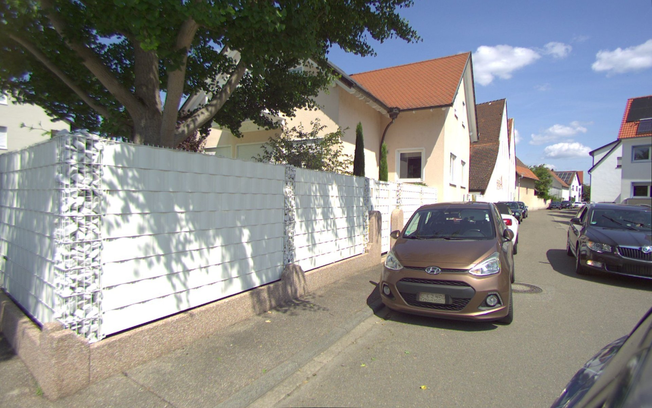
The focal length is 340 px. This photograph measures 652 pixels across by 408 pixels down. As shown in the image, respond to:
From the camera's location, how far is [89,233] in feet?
9.03

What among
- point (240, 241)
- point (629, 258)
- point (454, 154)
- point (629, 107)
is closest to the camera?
point (240, 241)

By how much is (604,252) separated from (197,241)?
7.30m

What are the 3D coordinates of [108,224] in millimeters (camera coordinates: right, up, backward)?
(-1833, -202, -2901)

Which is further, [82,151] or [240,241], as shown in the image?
[240,241]

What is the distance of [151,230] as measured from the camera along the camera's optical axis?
3.24 meters

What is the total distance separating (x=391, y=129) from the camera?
15.0 metres

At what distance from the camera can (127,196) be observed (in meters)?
3.04

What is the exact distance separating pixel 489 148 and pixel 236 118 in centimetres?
2717

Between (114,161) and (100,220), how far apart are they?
1.66ft

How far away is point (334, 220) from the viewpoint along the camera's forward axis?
633cm

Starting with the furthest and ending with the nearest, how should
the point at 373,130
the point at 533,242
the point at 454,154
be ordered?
the point at 454,154, the point at 373,130, the point at 533,242

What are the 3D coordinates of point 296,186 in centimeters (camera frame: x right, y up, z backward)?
(-39, 21, -525)

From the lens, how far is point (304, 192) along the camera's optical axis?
5450 mm

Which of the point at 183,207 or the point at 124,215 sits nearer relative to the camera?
the point at 124,215

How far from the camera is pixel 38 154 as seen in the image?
76.3ft

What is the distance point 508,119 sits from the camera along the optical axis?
33.4 metres

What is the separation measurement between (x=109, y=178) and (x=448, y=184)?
13.7 metres

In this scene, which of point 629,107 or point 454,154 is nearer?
point 454,154

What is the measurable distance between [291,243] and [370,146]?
9878mm

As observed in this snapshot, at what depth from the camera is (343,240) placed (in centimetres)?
662

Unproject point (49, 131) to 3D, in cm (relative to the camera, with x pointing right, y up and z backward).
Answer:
(-290, 70, -359)

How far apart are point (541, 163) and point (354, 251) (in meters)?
65.9
